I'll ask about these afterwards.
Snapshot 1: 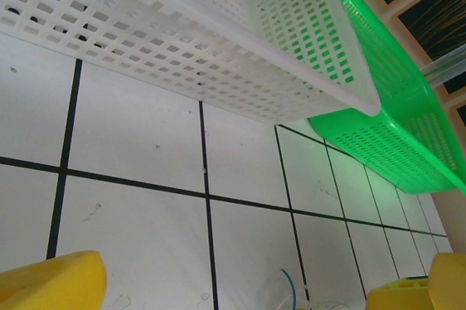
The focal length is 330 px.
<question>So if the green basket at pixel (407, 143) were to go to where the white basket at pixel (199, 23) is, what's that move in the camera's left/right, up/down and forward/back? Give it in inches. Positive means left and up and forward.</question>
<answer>8.3, 2.1, -9.9</answer>
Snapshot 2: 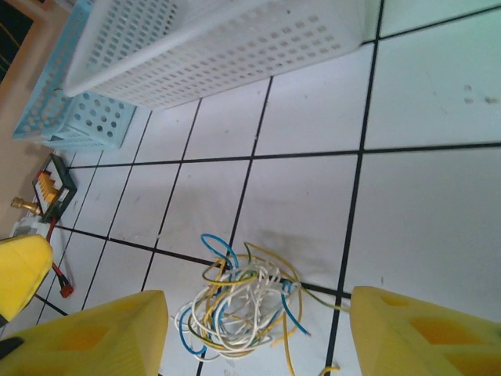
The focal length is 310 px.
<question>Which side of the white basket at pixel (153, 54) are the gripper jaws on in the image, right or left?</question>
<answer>right</answer>
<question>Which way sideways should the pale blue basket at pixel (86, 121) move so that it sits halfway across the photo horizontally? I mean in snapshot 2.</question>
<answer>right</answer>
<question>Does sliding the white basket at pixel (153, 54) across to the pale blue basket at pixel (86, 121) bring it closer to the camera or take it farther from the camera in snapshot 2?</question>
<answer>farther</answer>
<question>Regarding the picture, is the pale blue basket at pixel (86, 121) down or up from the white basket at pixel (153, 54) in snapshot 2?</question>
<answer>down</answer>
